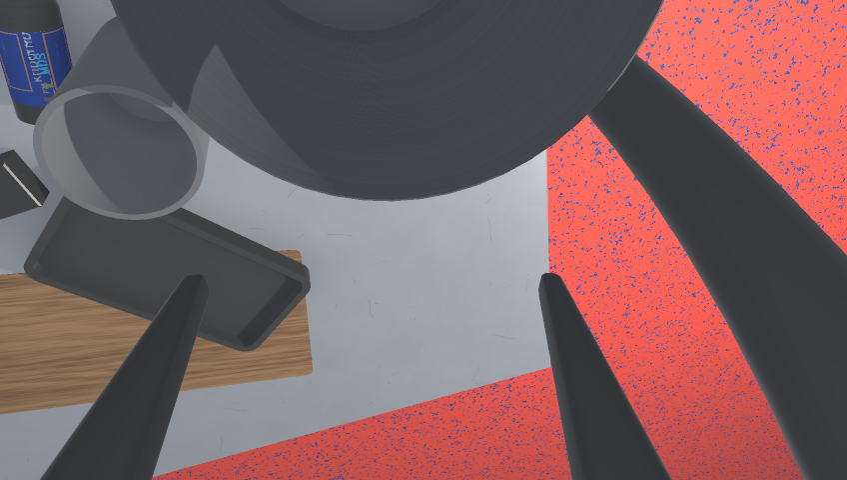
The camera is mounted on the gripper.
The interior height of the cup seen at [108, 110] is 13.0cm.
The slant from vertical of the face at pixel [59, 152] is 0 deg.
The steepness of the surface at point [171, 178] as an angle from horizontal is 90 deg.
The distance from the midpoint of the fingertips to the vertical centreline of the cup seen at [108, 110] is 15.8cm.
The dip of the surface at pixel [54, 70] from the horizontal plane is 45 deg.
